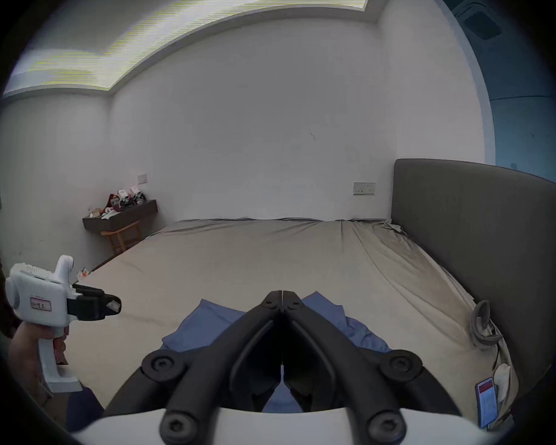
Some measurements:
How far back from the lens is point 197,335 (centimeters)?
~41.4 centimetres
Say the depth of point 295,99. Use centimeters.
~107.5 centimetres
Can you tell how far point 137,222 is from the camera (centimeters)?
~130.6 centimetres
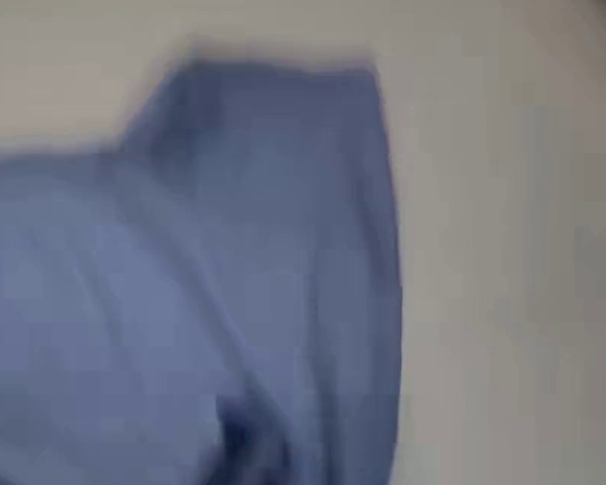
How far back from the lens is point 352,9 (centimeters)?
~50.8 centimetres
Say the depth of point 555,141. Use centimeters.
~36.2 centimetres
Can you tell how far point 539,360 is from the camera (centimeters)?
~23.0 centimetres
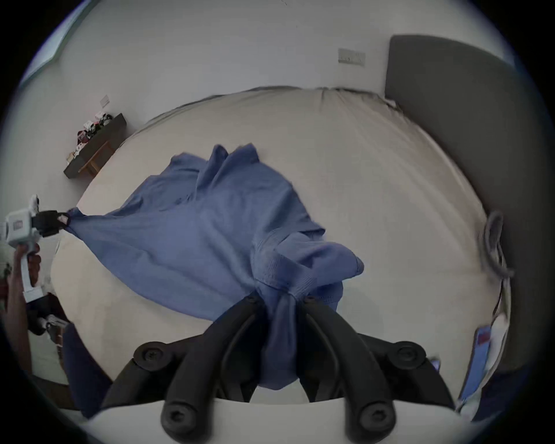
How far back from the lens is point 374,203 (centimeters)?
~27.5 centimetres
Say the depth of point 155,162. Use centimeters.
~46.8 centimetres
Can you tell how far point 215,181 is from the camera (centimeters)?
~32.4 centimetres
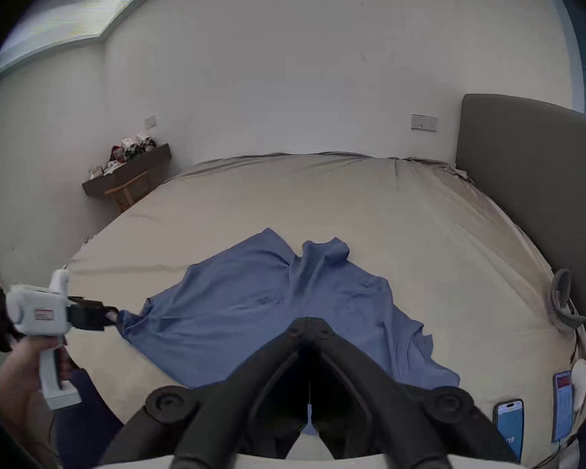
How far back from the lens is point 279,113 (centimeters)?
~117.4 centimetres
Say the depth of point 282,244. Use centimeters.
~53.5 centimetres
Can you tell how far point 235,97 is from the camera (centimeters)?
~116.3 centimetres
